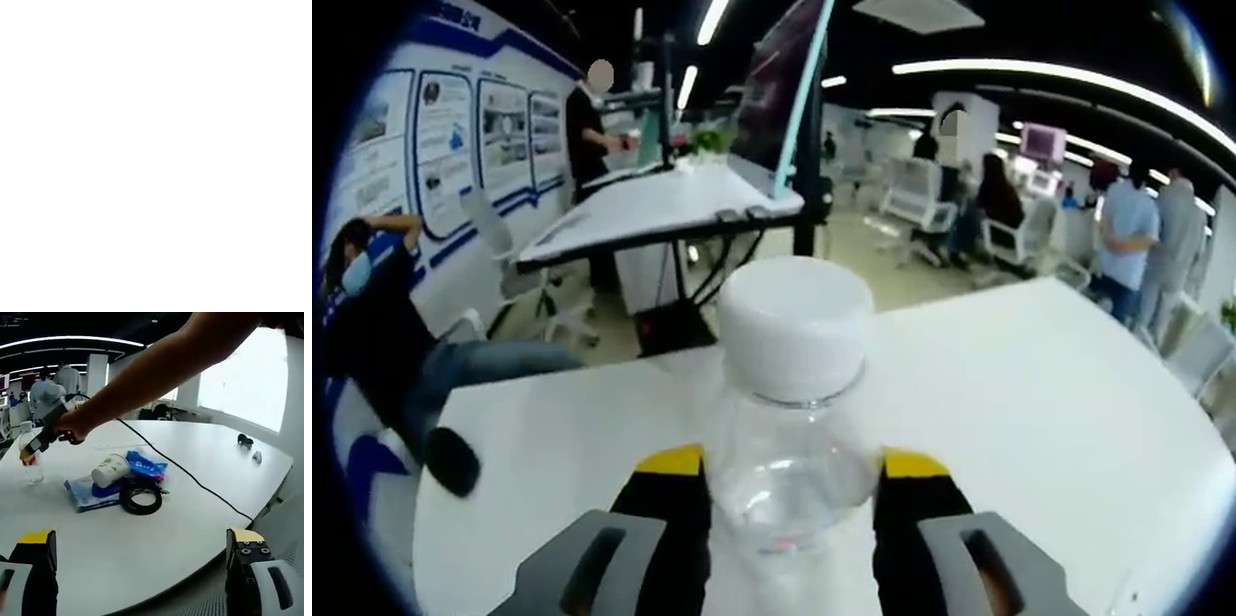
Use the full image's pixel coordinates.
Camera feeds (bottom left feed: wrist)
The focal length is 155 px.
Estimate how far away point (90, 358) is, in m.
4.630
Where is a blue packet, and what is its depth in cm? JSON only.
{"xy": [147, 464], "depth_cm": 46.4}
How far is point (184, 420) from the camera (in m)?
2.749
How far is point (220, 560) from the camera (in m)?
0.224
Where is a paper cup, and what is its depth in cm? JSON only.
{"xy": [110, 470], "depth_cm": 36.4}
